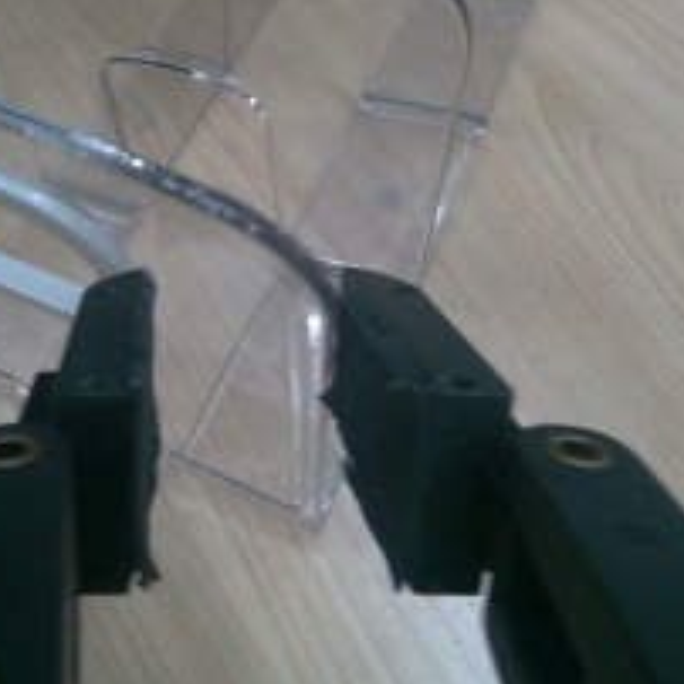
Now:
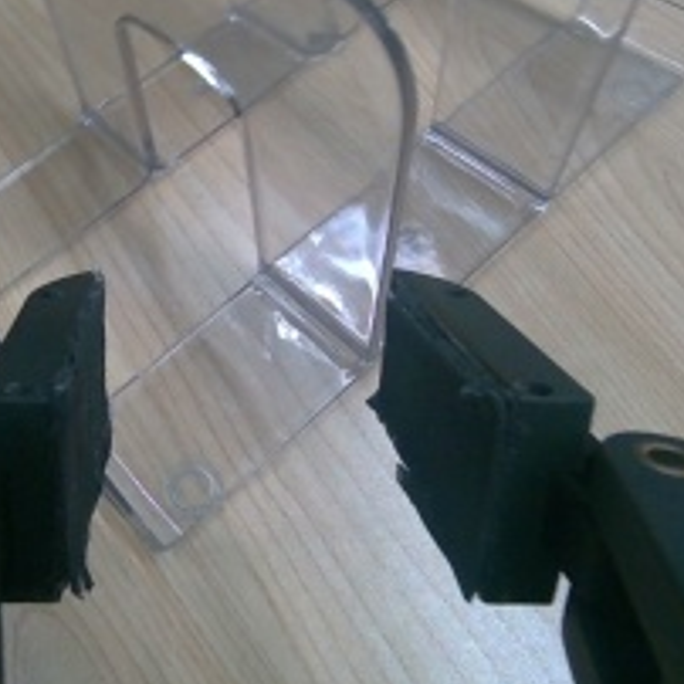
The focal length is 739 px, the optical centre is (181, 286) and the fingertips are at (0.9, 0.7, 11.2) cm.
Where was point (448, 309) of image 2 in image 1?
[392, 306]
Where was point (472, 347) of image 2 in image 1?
[406, 342]
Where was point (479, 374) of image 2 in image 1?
[408, 368]
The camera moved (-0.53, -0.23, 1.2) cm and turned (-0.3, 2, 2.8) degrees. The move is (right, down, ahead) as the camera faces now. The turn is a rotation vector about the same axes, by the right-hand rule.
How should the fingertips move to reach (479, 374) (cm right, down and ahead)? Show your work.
In image 1: (408, 368)
Lens distortion: small
Corrected for the turn = (408, 368) rotated by (0.3, -2, -2.8) degrees = (384, 353)
Shift in x = 384 − 479 = -95 px
Pixels from centre = 384 − 181 = 203 px
Depth = (focal length × move right − pixels from centre × move ahead) ÷ shift = (739 × (-0.53) − 203 × 1.2) ÷ (-95) = (-391.67 − 243.6) ÷ (-95) = -635.27 ÷ (-95) = 6.7 cm
Right of the camera = (x − centre x) × depth ÷ focal length = (479 − 181) × 6.7 ÷ 739 = 2.7 cm
Down from the camera = (y − centre y) × depth ÷ focal length = (374 − 286) × 6.7 ÷ 739 = 0.8 cm
From the fingertips = (right, down, depth) − fingertips = (2.7, 0.8, 6.7) − (0.9, 0.7, 11.2) = (1.8, 0.1, -4.5) cm
If I closed now, would that point be between the fingertips? maybe
